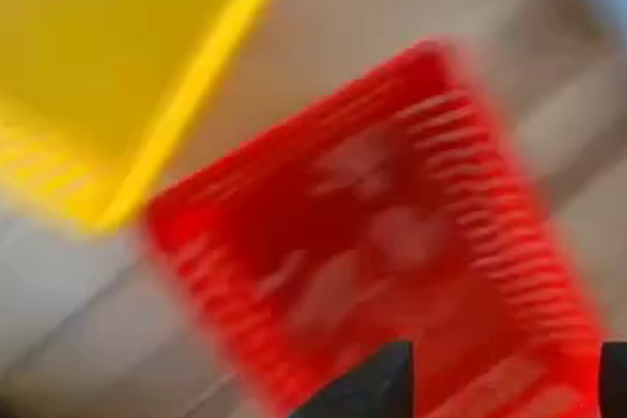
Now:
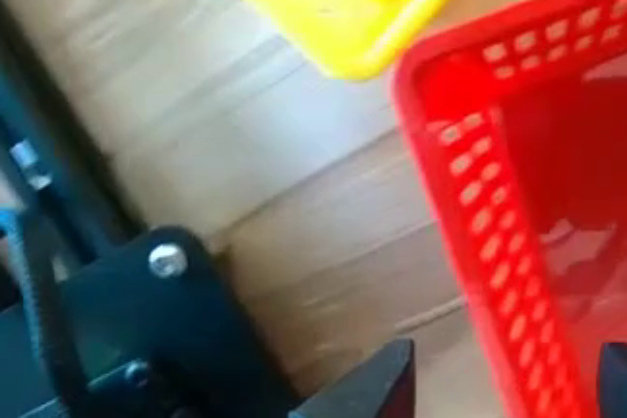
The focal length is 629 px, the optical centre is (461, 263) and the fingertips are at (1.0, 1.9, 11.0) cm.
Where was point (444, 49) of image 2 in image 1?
[174, 195]
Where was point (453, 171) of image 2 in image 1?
[197, 283]
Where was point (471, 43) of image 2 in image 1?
[190, 192]
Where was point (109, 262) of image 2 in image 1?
out of view
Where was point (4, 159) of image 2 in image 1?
out of view
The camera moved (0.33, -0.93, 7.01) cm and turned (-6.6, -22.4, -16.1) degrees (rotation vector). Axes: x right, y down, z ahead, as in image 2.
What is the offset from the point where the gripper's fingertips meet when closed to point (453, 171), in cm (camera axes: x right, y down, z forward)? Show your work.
Match in image 1: (197, 283)
Lens distortion: small, but there's too little parallax to triangulate reliably
Depth by eye ~ 14.2 cm
Right of the camera = (x - centre x) * depth / focal length = (453 - 461) * 14.2 / 629 = -0.2 cm
Down from the camera = (y - centre y) * depth / focal length = (171 - 263) * 14.2 / 629 = -2.1 cm
Offset = (right, down, depth) - fingertips = (-0.2, -2.1, 14.2) - (1.0, 1.9, 11.0) = (-1.2, -4.0, 3.2) cm
Between the fingers? no
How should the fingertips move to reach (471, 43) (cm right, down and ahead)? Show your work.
Match in image 1: (190, 192)
Lens distortion: small
Corrected for the turn = (190, 192) rotated by (6.6, 22.4, 16.1) degrees = (483, 90)
Parallax in y = 90 - 43 = 47 px
Pixels from centre = 90 - 263 = -173 px
Depth = (focal length * move down - pixels from centre * move ahead) / parallax = (629 * (-0.93) - (-173) * 7.01) / 47 = (-584.97 - (-1212.73)) / 47 = 627.76 / 47 = 13.4 cm
Right of the camera = (x - centre x) * depth / focal length = (471 - 461) * 13.4 / 629 = 0.2 cm
Down from the camera = (y - centre y) * depth / focal length = (43 - 263) * 13.4 / 629 = -4.7 cm
Offset = (right, down, depth) - fingertips = (0.2, -4.7, 13.4) - (1.0, 1.9, 11.0) = (-0.8, -6.6, 2.4) cm
Between the fingers? no
